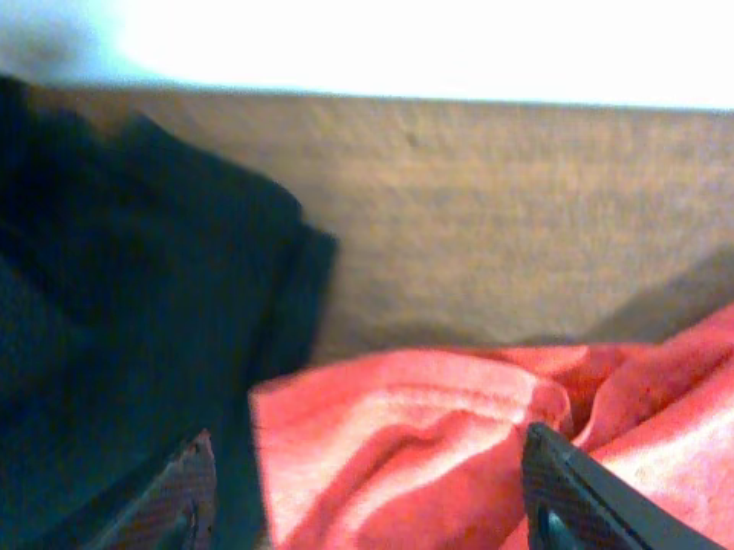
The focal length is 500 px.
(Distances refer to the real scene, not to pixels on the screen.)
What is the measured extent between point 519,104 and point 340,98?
58 mm

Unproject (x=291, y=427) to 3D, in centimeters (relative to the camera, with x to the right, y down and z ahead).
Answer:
(-1.9, 3.9, 12.7)

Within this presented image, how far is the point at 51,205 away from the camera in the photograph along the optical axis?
13.1 cm

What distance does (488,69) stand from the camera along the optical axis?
0.150 meters

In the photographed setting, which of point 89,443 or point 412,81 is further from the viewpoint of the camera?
point 412,81

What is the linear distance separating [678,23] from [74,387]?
177 millimetres

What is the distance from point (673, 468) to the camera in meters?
0.123

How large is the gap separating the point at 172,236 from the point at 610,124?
138mm

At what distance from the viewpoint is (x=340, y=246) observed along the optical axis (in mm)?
154

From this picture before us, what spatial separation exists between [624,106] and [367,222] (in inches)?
3.59

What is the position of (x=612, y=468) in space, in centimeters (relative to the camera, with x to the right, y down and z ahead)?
(6.0, 4.7, 12.0)

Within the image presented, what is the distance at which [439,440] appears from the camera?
0.421 ft

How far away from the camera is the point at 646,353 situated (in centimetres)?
13.4

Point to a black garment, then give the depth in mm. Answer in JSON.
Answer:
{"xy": [63, 306], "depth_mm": 121}

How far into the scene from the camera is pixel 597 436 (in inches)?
5.05

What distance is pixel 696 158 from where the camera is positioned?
15.4 cm
